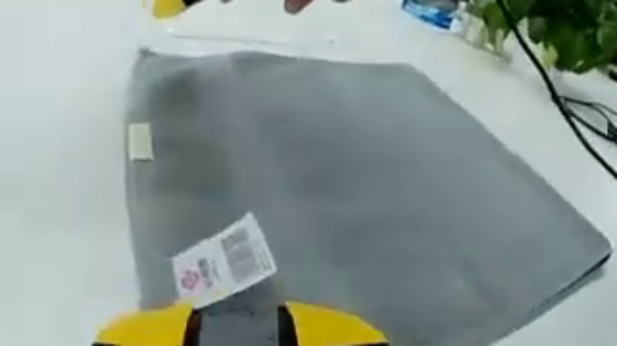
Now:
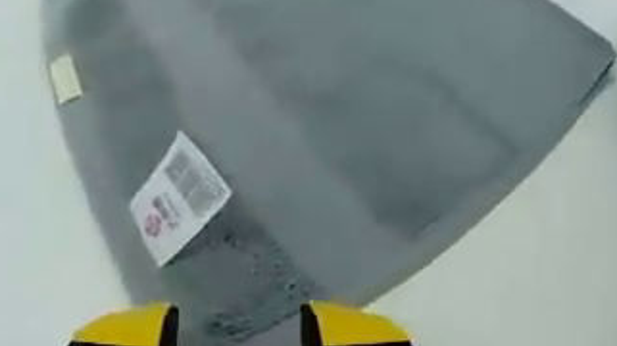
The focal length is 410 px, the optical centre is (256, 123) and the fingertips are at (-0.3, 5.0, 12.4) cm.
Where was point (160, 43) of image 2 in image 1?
[229, 144]
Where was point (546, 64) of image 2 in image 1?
[546, 248]
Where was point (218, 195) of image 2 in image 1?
[263, 269]
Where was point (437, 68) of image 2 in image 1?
[453, 231]
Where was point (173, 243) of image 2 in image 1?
[205, 297]
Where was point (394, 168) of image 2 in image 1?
[398, 297]
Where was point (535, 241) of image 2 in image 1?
out of view
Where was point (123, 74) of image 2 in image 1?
[191, 156]
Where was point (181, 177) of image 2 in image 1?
[234, 248]
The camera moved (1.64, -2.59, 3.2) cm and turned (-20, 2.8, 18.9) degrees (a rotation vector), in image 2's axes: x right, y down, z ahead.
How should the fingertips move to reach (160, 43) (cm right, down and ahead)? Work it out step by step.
In image 1: (229, 144)
Lens distortion: too large to triangulate
Depth by eye ≈ 25.1 cm
Right of the camera ≈ -6.1 cm
Down from the camera ≈ -5.0 cm
From the fingertips = (right, down, depth) − fingertips = (-6.1, -5.0, 25.1) − (-0.3, 5.0, 12.4) = (-5.8, -10.0, 12.7) cm
Between the fingers? no
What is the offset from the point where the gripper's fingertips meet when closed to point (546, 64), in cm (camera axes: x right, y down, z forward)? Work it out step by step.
In image 1: (546, 248)
Lens distortion: too large to triangulate
Depth by eye ≈ 23.2 cm
Right of the camera ≈ 20.4 cm
Down from the camera ≈ -4.1 cm
From the fingertips = (right, down, depth) − fingertips = (20.4, -4.1, 23.2) − (-0.3, 5.0, 12.4) = (20.7, -9.1, 10.8) cm
Between the fingers? no
